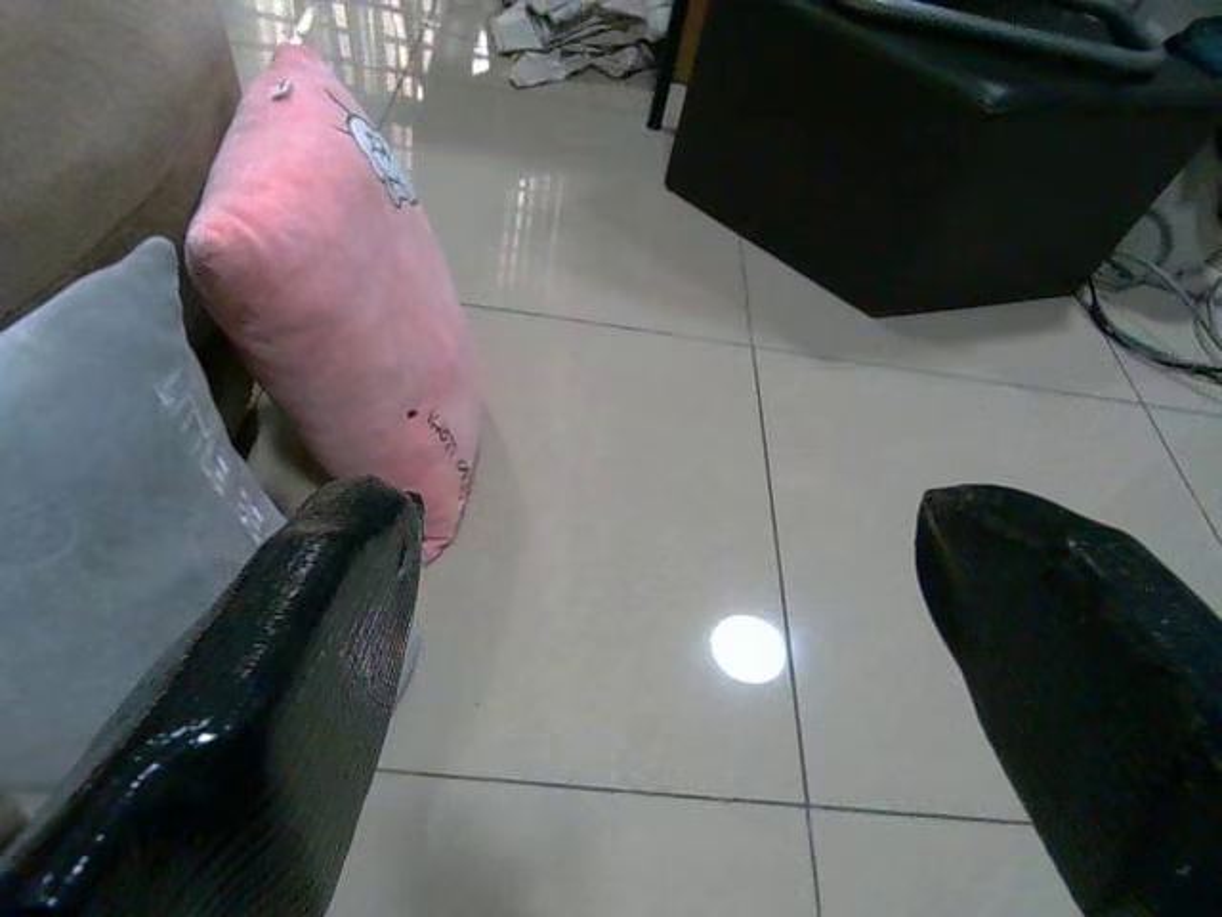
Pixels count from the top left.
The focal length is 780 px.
Of the pink pillow seen at (x=316, y=262) and the grey pillow seen at (x=134, y=511), which lies nearer to the camera? That would be the grey pillow.
Let me know the length of the pink pillow seen at (x=316, y=262). Give it in centimetres. Around 33.1 centimetres, longest side.
